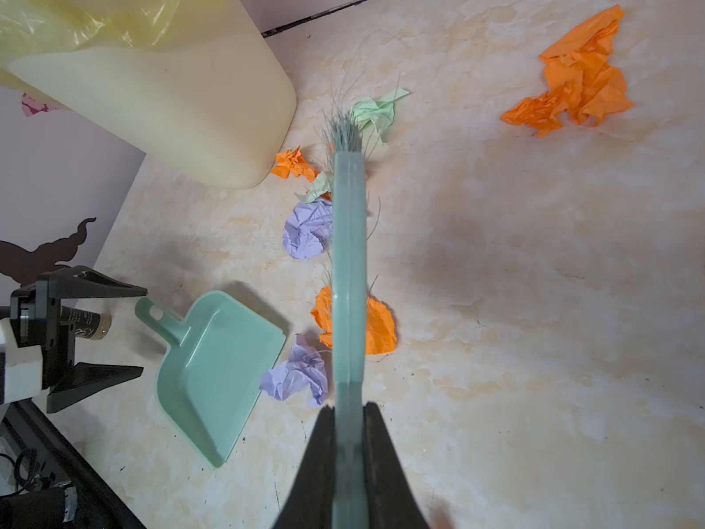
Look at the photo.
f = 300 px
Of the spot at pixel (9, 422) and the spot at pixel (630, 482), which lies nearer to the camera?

Should be the spot at pixel (630, 482).

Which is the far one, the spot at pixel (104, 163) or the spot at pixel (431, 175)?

The farther one is the spot at pixel (104, 163).

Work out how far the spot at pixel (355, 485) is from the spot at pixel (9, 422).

I'd say 30.8 inches.

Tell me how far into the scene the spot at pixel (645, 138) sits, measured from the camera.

About 9.1 inches.

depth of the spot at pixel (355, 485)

It's 3.0 inches away.

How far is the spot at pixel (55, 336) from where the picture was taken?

About 12.0 inches.

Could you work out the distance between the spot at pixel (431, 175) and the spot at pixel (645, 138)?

Best guess: 6.5 inches.

